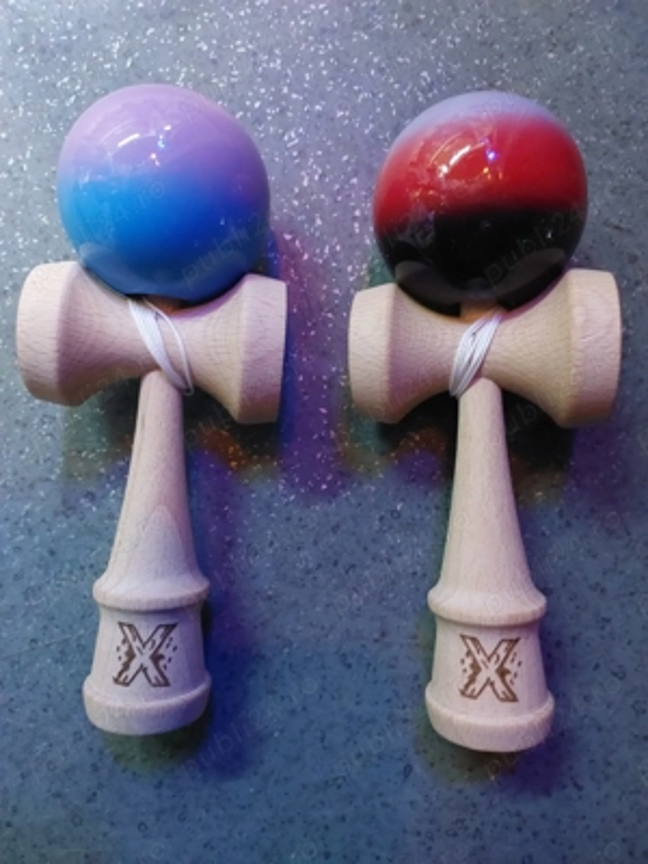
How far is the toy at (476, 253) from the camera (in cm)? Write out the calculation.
Edge pixels: (551, 115), (430, 724)
Physical size ~ 17.9 cm
Size in pixels = sqrt((551 - 430)**2 + (724 - 115)**2) = 621 px
Focal length ~ 700 px
Distance from the camera = focal length * physical size / size in pixels = 700 * 17.9 / 621 = 20.2 cm
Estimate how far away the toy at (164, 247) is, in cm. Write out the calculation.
Edge pixels: (152, 83), (152, 733)
Physical size ~ 19.0 cm
Size in pixels = 733 - 83 = 650 px
Distance from the camera = focal length * physical size / size in pixels = 700 * 19.0 / 650 = 20.5 cm
